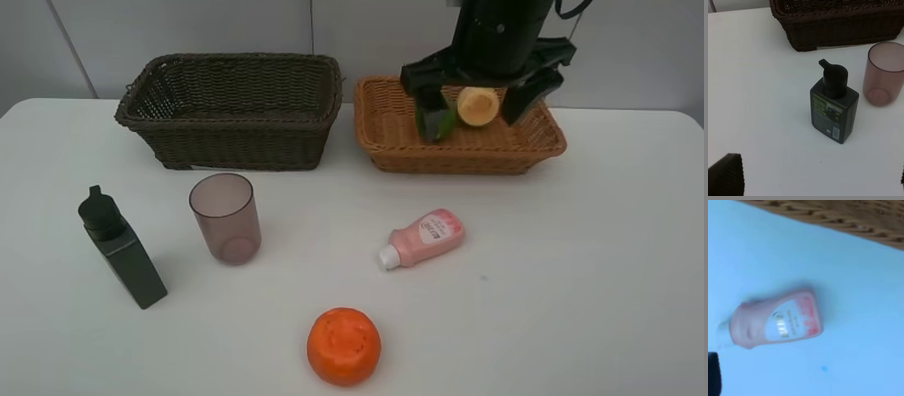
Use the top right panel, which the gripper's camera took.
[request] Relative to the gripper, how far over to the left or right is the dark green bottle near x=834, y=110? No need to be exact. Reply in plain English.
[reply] The horizontal offset in the image from the tool tip to the dark green bottle near x=834, y=110 is 2 centimeters right.
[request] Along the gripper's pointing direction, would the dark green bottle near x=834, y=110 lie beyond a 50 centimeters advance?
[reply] No.
